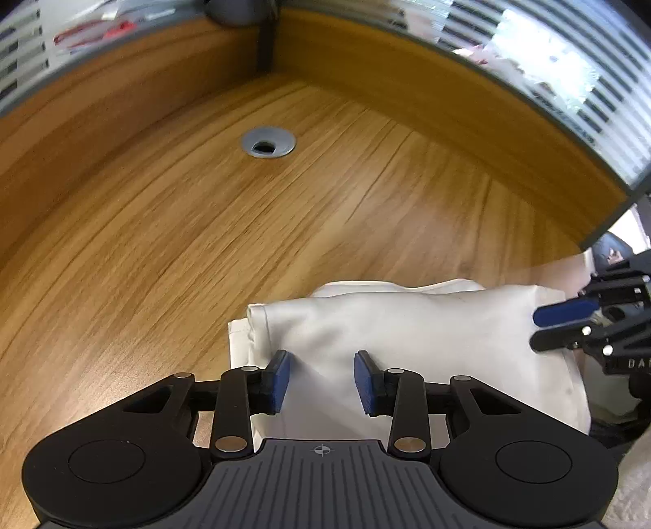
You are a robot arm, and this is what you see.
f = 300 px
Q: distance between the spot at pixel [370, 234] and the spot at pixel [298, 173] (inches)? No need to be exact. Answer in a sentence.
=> The distance separating the spot at pixel [370, 234] and the spot at pixel [298, 173] is roughly 4 in.
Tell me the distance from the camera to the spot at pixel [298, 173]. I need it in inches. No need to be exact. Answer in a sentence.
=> The scene depth at the spot at pixel [298, 173] is 11 in.
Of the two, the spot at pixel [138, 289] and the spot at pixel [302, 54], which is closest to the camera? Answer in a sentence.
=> Between the spot at pixel [138, 289] and the spot at pixel [302, 54], the one that comes first in depth is the spot at pixel [138, 289].
